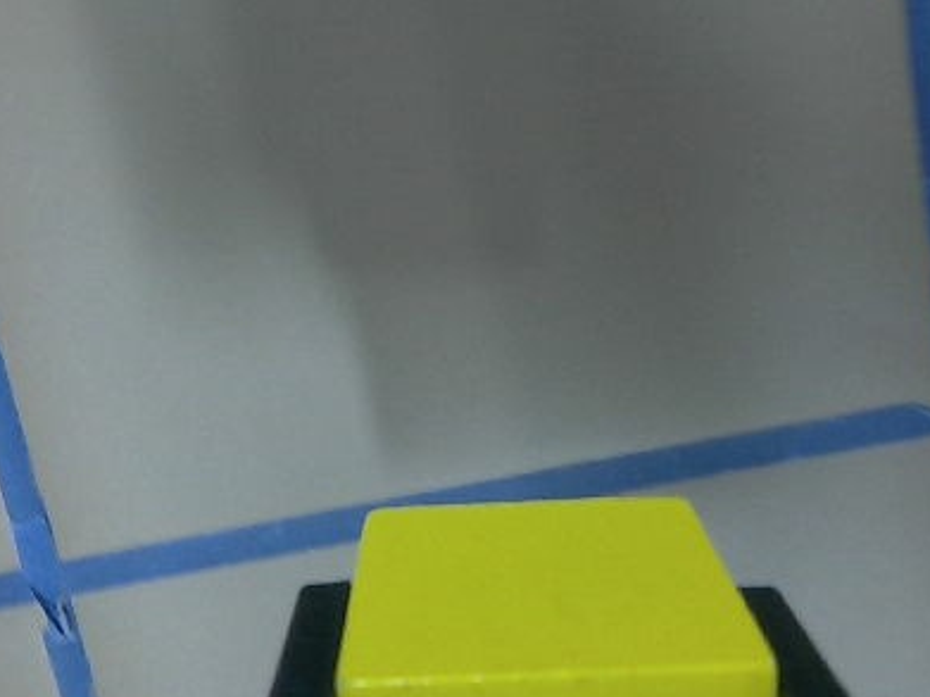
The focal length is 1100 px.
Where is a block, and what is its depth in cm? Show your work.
Position in the image: (550, 660)
Edges: (341, 657), (771, 657)
Apparent size = 771 - 341 = 430 px
Real size ~ 5.1 cm
Distance = focal length * real size / apparent size = 1100 * 5.1 / 430 = 13.0 cm
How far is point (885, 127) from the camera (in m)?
0.27
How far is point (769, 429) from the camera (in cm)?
28.0
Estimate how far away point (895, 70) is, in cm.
26.4
